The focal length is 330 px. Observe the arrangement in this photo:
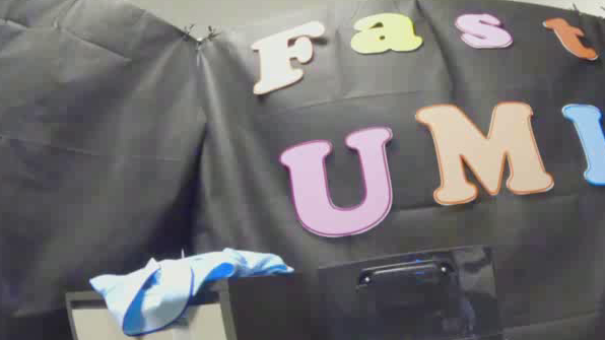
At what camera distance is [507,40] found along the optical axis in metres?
0.875

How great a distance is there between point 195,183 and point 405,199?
0.582 metres

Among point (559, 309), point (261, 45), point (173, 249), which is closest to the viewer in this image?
point (559, 309)

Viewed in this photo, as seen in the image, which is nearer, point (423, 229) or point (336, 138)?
point (423, 229)

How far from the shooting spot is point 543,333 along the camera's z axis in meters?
0.542

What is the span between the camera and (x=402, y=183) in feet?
2.604

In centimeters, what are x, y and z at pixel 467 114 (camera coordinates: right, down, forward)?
(42.0, -19.5, 80.6)

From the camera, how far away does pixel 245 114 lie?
1016mm

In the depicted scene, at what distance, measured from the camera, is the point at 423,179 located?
2.557ft

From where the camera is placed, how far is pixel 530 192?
68.2 centimetres

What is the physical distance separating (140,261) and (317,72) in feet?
2.510

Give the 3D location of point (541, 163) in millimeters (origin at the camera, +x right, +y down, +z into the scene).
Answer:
(591, -58, 694)

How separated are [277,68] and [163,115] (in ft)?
1.256

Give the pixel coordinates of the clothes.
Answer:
[180,285]

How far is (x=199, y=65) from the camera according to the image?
1.111 metres

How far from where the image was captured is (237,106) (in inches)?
40.49

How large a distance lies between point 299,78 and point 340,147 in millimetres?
310

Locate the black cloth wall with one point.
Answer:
(22, 184)

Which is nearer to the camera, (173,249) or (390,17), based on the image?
(173,249)
